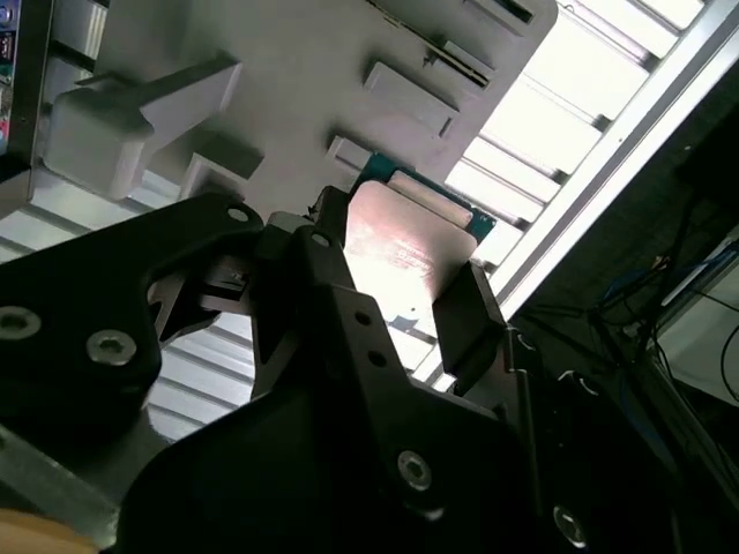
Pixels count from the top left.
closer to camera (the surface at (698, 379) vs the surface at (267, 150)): The surface at (267, 150).
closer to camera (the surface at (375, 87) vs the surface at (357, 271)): The surface at (357, 271).
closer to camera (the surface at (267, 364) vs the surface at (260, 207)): The surface at (267, 364).
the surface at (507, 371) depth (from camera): 10.8 centimetres.
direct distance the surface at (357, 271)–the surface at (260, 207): 17.8 centimetres.
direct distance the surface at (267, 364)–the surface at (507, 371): 5.6 centimetres.
